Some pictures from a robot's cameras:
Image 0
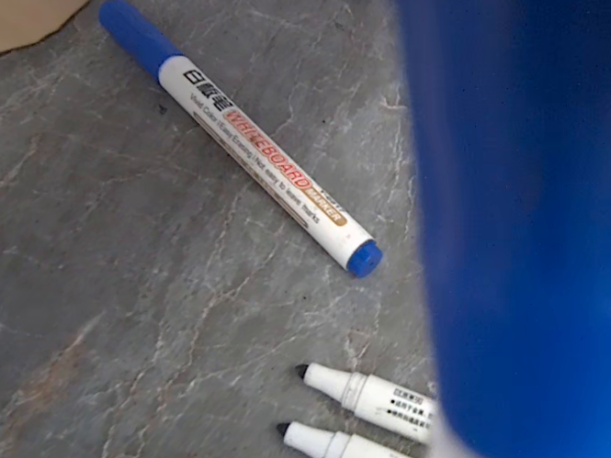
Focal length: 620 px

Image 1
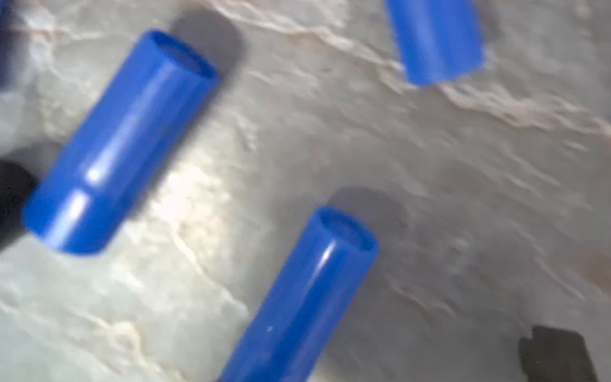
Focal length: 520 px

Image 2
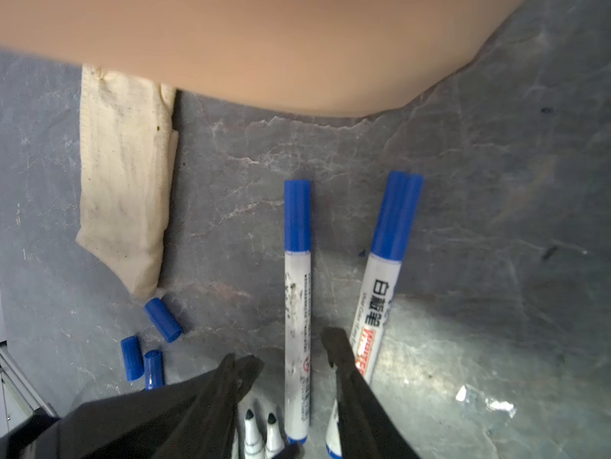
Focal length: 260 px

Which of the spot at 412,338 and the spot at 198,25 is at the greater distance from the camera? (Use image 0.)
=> the spot at 198,25
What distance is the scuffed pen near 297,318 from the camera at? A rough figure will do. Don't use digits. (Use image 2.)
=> thirteen centimetres
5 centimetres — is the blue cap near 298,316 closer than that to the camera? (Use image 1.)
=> no
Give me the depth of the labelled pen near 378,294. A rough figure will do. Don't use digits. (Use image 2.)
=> eleven centimetres
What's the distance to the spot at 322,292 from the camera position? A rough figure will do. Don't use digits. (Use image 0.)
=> twenty-three centimetres
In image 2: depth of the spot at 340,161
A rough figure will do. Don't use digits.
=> thirteen centimetres
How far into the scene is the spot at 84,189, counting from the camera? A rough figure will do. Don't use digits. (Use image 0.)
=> twenty-five centimetres
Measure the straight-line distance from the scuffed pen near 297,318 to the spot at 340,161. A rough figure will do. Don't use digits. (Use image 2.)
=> eight centimetres
